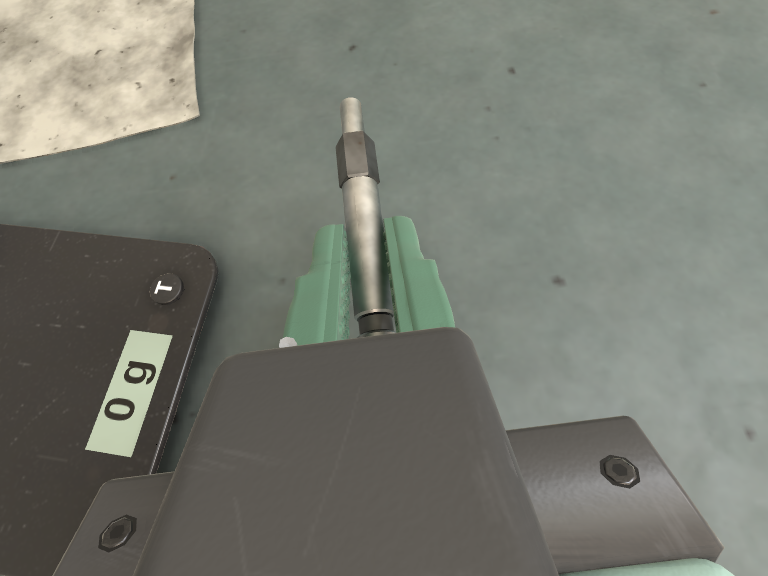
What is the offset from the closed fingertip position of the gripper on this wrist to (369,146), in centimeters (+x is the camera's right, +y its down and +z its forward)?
(0.1, -4.1, 1.1)

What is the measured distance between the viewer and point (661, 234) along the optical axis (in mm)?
248

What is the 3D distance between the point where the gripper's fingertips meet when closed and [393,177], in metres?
0.120

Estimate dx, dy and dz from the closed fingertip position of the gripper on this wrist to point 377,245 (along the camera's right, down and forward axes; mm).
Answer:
(5, 3, -10)

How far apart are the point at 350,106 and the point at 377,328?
103 millimetres

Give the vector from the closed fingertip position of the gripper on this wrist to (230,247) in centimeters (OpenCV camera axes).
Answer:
(-8.8, -0.6, 9.4)

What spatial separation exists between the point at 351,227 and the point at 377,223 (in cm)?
1.0

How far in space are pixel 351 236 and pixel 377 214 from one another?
14 millimetres

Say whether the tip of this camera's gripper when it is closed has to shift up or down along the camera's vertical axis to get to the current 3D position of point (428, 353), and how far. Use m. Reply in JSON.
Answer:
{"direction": "down", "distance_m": 0.026}

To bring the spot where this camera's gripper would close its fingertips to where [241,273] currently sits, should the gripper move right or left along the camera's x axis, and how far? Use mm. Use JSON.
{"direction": "left", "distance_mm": 79}

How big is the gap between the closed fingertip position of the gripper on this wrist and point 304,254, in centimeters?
9.8

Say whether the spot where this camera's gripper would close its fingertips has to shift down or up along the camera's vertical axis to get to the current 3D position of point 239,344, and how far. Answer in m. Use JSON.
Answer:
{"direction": "down", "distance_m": 0.051}

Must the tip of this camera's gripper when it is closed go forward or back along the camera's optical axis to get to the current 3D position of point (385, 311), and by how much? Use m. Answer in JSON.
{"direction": "back", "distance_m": 0.019}

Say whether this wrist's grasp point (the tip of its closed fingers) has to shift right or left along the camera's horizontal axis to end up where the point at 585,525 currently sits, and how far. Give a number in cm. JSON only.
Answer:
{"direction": "right", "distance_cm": 3.1}

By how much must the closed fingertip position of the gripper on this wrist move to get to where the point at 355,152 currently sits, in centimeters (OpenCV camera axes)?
(-0.5, -3.6, 0.6)

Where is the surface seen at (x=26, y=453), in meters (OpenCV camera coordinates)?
(-0.173, 0.080, 0.204)

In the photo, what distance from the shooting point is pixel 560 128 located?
281 mm

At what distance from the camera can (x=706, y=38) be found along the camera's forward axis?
0.997 ft

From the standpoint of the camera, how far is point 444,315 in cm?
10.5

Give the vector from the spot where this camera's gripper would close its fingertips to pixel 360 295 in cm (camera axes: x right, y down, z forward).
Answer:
(-0.1, 2.2, -1.7)
